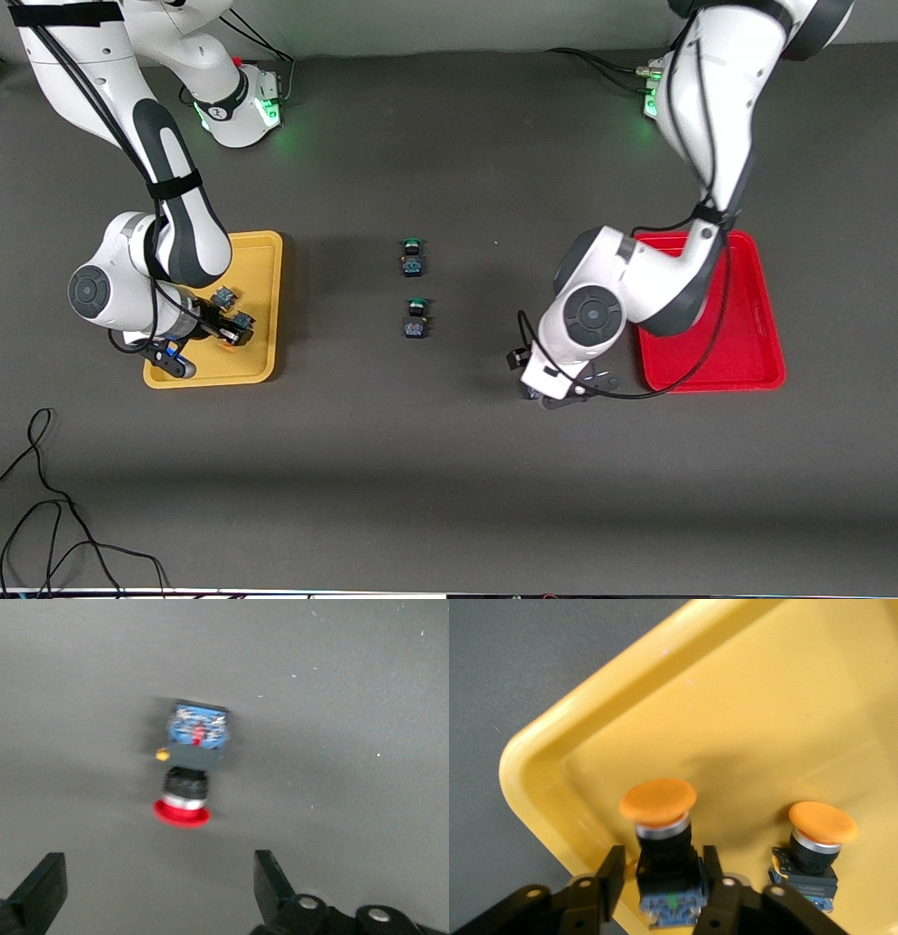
- side shift to align with the red-capped button at (192, 765) (inches): 0.6 to the right
- fingers-to-red-capped button at (192, 765) vertical offset, tool frame (inches): 1.9 up
- the red-capped button at (192, 765) depth from viewpoint (inches): 8.1
